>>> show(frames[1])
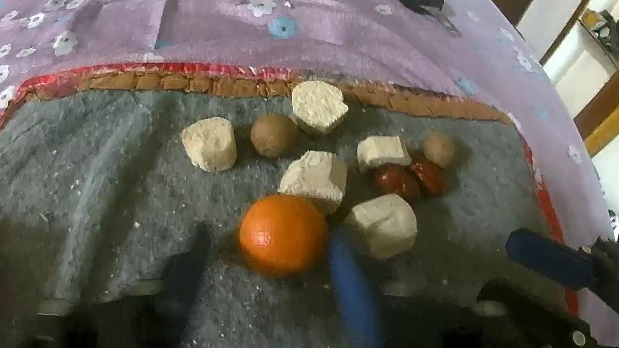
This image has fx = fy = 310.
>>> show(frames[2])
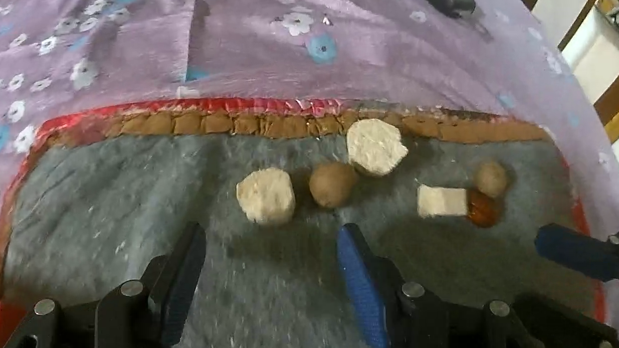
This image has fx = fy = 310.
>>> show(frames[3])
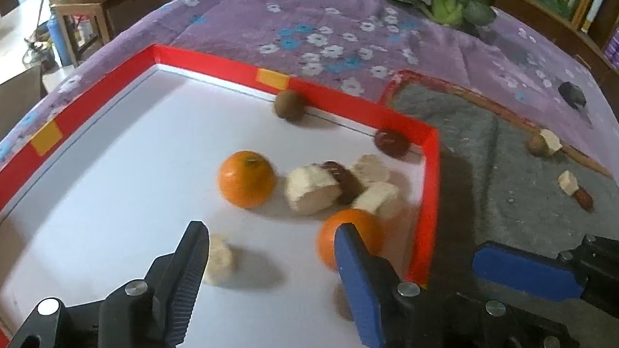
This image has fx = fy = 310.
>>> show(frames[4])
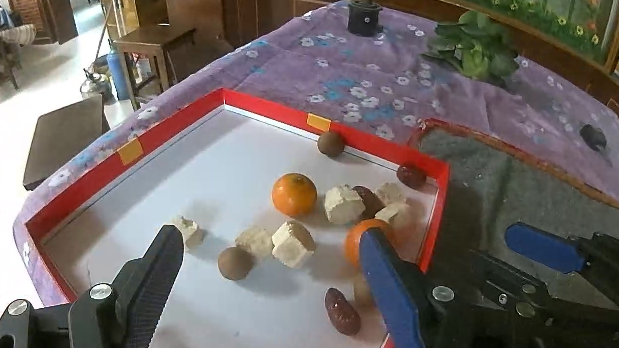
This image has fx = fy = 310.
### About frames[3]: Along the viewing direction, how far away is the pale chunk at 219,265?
0.138 m.

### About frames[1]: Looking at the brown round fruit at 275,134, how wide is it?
0.023 m

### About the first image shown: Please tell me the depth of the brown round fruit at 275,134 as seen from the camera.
Close to 0.142 m.

